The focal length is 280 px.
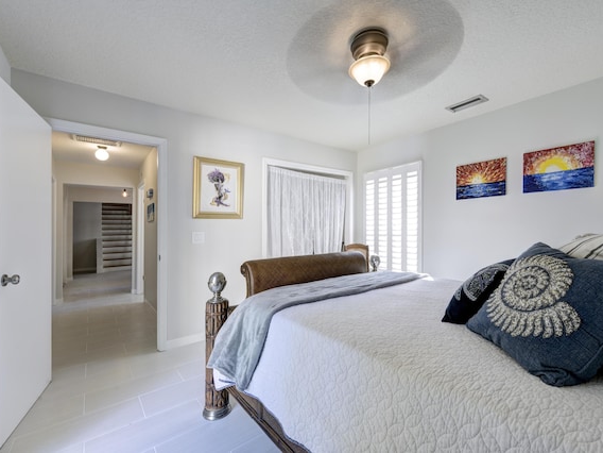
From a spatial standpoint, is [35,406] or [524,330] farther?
[35,406]

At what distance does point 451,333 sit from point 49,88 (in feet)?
11.1

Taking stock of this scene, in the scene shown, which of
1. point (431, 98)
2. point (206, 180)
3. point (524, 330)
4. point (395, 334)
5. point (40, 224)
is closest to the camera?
point (524, 330)

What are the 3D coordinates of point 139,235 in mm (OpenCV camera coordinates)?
(-3009, 165, 5281)

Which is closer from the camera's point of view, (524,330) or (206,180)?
(524,330)

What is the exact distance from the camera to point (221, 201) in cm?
328

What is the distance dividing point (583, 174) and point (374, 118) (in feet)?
6.39

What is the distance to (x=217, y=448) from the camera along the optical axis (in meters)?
1.59

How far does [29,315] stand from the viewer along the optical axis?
1947 mm

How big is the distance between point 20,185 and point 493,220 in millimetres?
3992

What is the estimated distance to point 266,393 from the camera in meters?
1.32

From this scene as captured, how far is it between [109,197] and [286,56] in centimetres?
746

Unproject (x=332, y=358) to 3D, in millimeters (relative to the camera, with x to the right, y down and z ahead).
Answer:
(121, 504, 1064)

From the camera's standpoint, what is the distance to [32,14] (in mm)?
1689

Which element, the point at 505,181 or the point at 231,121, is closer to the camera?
the point at 505,181

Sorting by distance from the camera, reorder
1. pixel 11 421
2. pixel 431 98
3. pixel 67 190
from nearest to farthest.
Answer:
pixel 11 421 → pixel 431 98 → pixel 67 190

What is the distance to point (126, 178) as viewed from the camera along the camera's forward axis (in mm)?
5572

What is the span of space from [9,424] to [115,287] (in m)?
4.75

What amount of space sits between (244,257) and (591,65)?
142 inches

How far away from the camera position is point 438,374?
82cm

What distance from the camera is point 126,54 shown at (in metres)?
2.06

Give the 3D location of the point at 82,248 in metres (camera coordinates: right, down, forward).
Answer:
(-6.26, 0.62, 8.15)

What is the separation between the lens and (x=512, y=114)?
2.75 m
